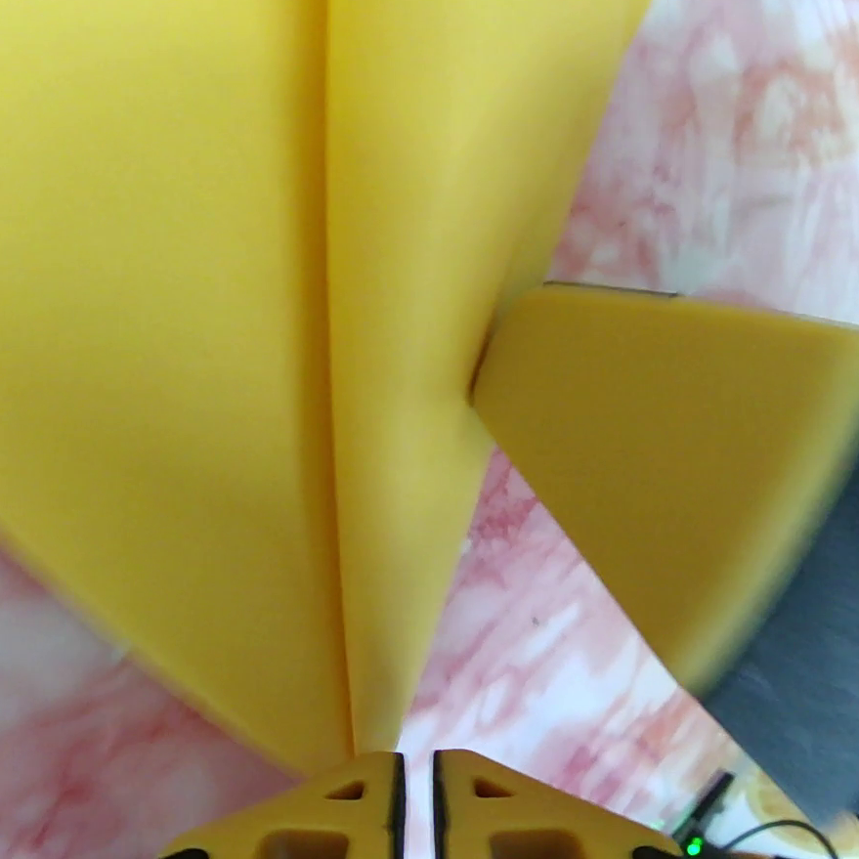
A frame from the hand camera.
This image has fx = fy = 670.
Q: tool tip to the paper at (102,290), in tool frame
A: left: 22 millimetres, up: 71 millimetres and back: 7 millimetres
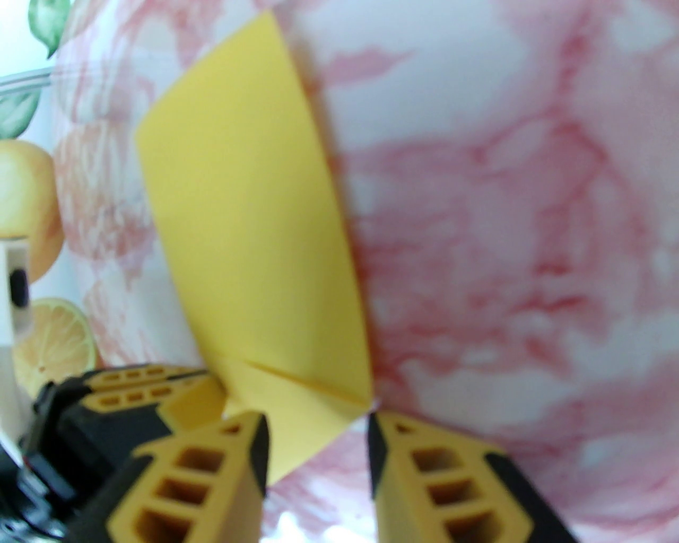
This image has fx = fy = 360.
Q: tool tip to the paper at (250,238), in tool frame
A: left: 23 millimetres, up: 42 millimetres and forward: 38 millimetres
